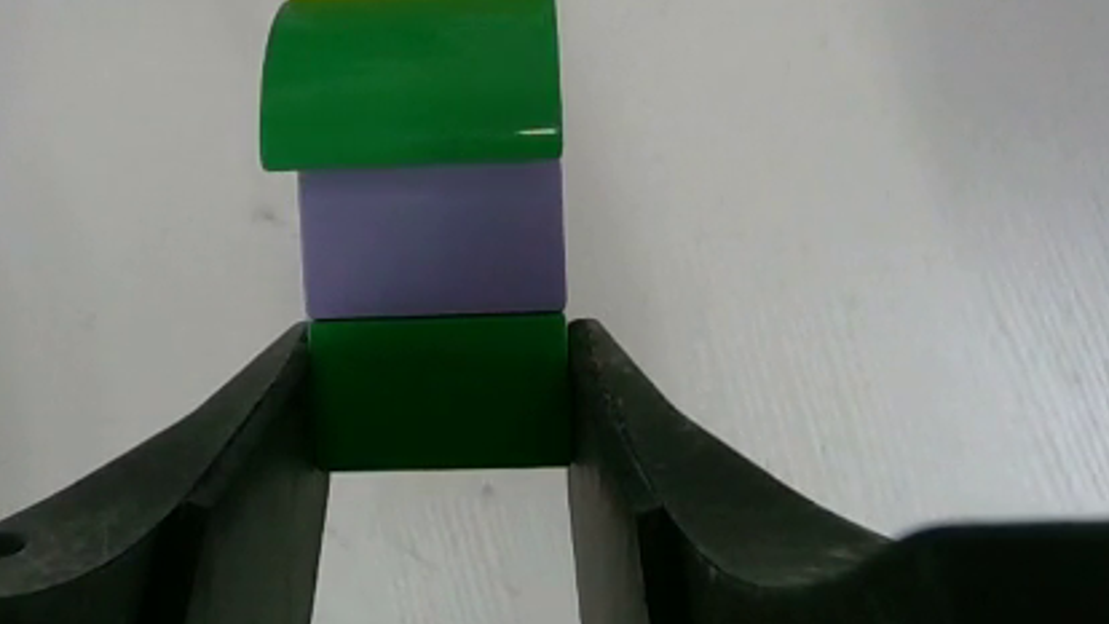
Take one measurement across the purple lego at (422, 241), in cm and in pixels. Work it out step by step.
Actual size ≈ 3.1 cm
Edges: (304, 246), (561, 236)
Size in the image = √((561 - 304)² + (246 - 236)²) = 257 px
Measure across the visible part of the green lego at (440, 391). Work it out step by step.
Actual size ≈ 1.9 cm
Edges: (438, 320), (443, 467)
Size in the image = √((443 - 438)² + (467 - 320)²) = 147 px
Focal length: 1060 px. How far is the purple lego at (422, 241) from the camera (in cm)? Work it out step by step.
Depth = focal length · actual size / size in the image = 1060 · 3.1 / 257 = 12.8 cm
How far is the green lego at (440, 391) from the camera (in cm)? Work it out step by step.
Depth = focal length · actual size / size in the image = 1060 · 1.9 / 147 = 13.7 cm
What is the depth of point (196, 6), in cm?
40.9
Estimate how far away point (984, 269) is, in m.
0.311
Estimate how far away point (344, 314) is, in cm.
12.7
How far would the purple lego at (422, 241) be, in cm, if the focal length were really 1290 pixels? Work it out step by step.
Depth = focal length · actual size / size in the image = 1290 · 3.1 / 257 = 15.6 cm
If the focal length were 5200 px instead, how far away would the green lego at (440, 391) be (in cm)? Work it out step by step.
Depth = focal length · actual size / size in the image = 5200 · 1.9 / 147 = 67.2 cm
